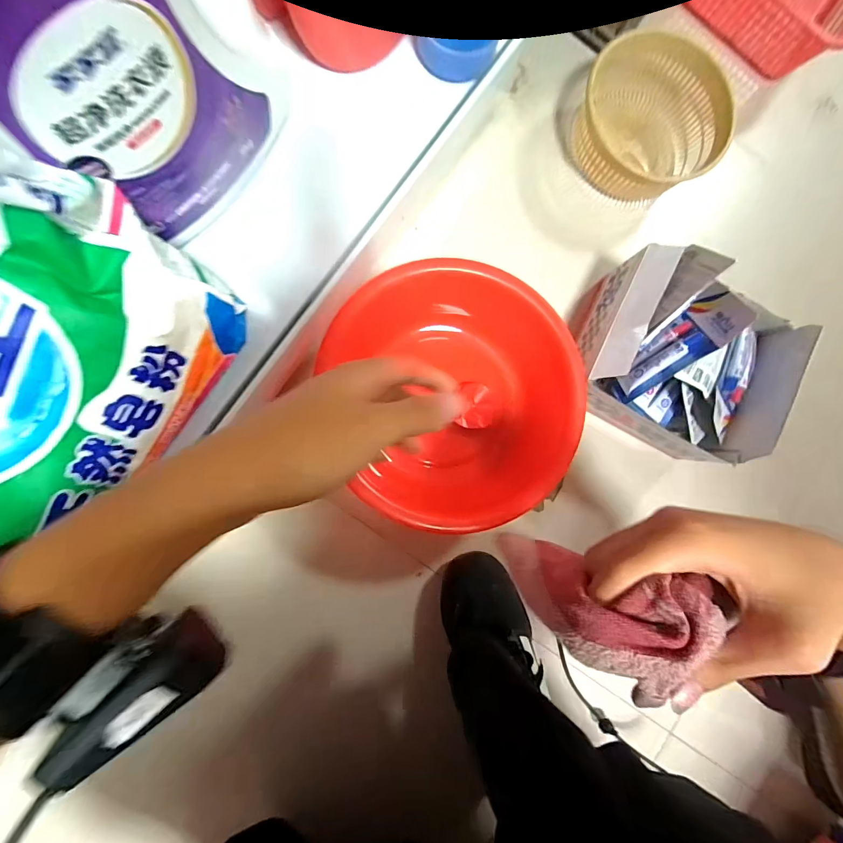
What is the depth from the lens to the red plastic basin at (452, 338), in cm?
49.3
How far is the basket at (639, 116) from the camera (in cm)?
55.8
